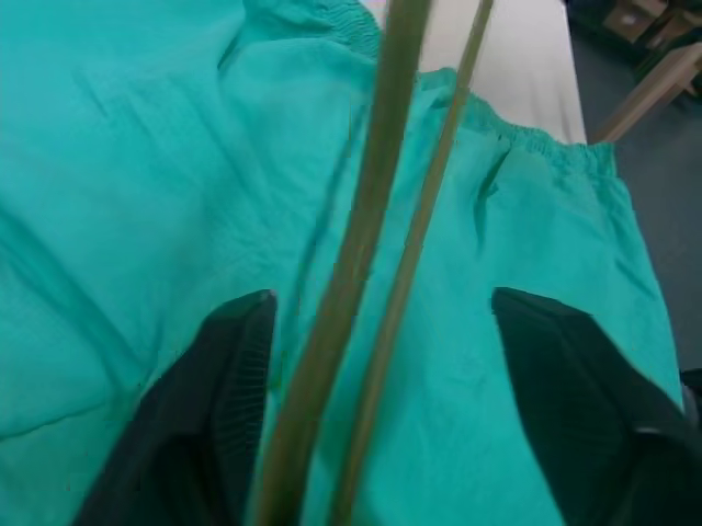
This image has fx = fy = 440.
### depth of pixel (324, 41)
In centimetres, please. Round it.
23 centimetres

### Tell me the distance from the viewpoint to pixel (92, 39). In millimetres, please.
186 millimetres

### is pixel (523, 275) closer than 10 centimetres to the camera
No

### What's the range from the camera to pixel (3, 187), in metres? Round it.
0.14 metres

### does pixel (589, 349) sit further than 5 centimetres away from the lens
Yes

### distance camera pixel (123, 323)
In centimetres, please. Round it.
13 centimetres

